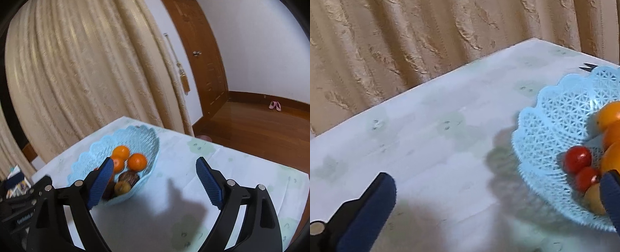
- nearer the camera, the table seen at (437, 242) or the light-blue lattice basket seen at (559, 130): The table.
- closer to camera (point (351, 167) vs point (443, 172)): Point (443, 172).
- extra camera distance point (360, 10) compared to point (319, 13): 10 cm.
